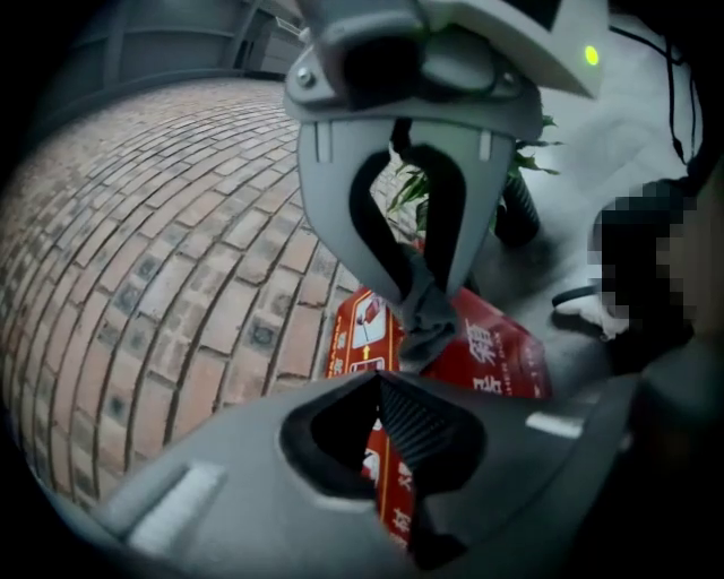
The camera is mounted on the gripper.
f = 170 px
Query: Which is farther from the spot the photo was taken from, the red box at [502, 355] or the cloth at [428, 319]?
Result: the red box
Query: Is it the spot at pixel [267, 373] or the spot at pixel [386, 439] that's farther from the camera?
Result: the spot at pixel [267, 373]
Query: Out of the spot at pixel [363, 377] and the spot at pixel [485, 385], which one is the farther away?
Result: the spot at pixel [485, 385]
